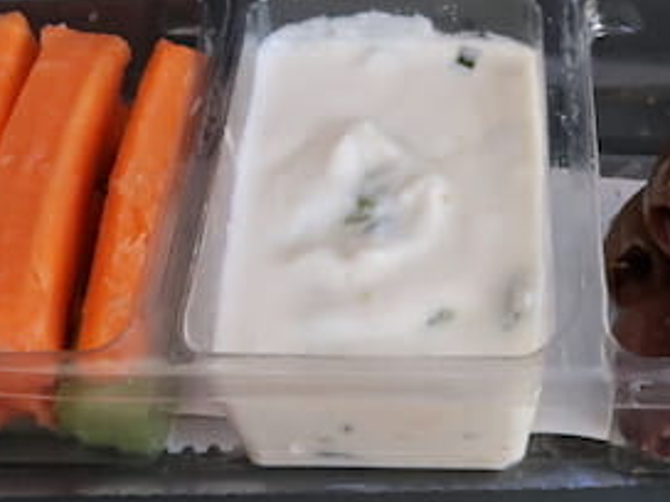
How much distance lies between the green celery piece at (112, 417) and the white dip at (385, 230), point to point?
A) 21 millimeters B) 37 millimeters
B)
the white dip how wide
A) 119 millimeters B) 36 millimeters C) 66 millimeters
B)
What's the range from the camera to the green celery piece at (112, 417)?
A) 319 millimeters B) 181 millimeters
B)
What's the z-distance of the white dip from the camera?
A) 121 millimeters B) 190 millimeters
B)
